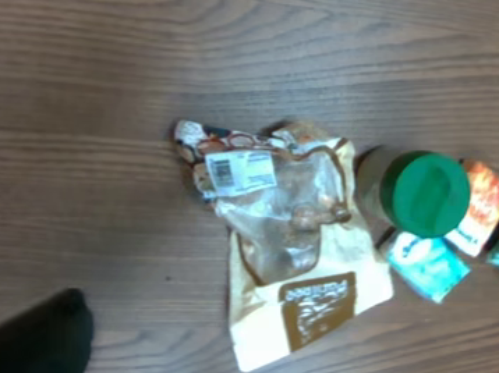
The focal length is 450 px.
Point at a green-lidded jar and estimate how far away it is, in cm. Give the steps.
Location: (414, 191)
Edge pixels: (399, 228), (425, 150)
Apparent span = √((425 - 399)² + (228 - 150)²) = 82 px
Actual span ≈ 6.1 cm
Depth = focal length × actual span / apparent span = 450 × 6.1 / 82 = 33.5 cm
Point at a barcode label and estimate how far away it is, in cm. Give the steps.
Location: (240, 169)
Edge pixels: (210, 176), (274, 168)
Apparent span = √((274 - 210)² + (176 - 168)²) = 64 px
Actual span ≈ 4.9 cm
Depth = focal length × actual span / apparent span = 450 × 4.9 / 64 = 34.5 cm
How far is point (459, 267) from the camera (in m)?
0.416
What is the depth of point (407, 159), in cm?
34.5
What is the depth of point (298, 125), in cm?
36.6
